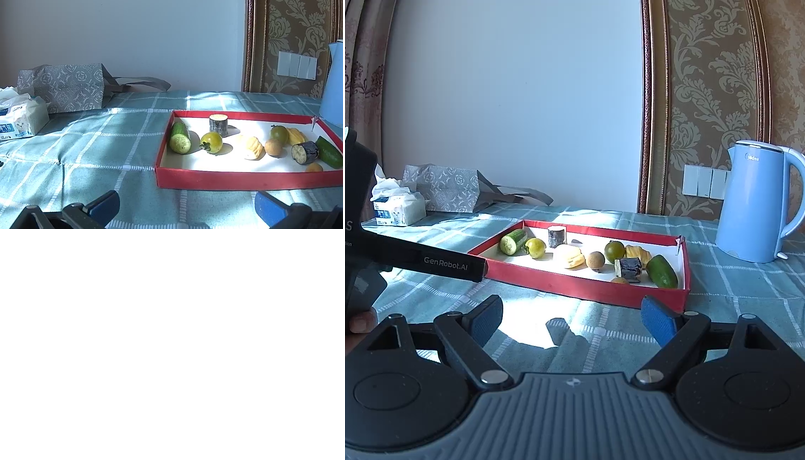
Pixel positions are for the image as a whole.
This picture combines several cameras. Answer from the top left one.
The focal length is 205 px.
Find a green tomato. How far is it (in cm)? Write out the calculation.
Pixel: (212, 142)
Edges: (200, 142), (222, 142)
Span in the image = 222 - 200 = 22 px
Real span ~ 3.5 cm
Distance = focal length * real span / span in the image = 205 * 3.5 / 22 = 32.6 cm
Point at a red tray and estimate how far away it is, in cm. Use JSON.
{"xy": [249, 178], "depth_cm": 24.2}
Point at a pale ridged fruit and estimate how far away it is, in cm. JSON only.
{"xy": [253, 148], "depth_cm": 30.7}
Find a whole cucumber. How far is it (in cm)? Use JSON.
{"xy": [330, 152], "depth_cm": 28.2}
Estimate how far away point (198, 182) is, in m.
0.250
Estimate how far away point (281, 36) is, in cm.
60.0
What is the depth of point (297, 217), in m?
0.082
